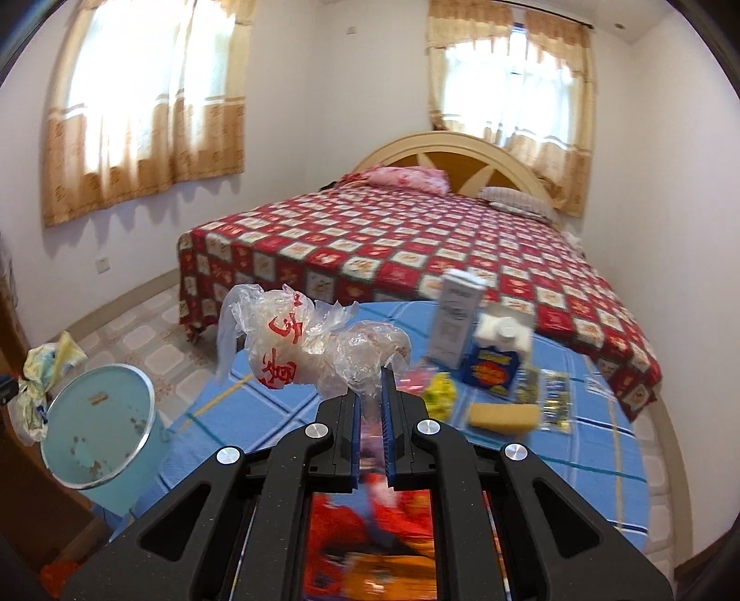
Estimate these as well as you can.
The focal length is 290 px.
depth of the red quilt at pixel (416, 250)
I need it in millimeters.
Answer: About 799 millimetres
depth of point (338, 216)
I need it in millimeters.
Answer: About 1137 millimetres
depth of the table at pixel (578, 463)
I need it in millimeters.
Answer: About 229 millimetres
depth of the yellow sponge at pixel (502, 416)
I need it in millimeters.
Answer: About 277 millimetres
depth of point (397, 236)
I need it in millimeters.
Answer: About 948 millimetres
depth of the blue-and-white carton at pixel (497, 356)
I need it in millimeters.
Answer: About 330 millimetres
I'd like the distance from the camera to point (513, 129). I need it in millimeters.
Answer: About 1871 millimetres
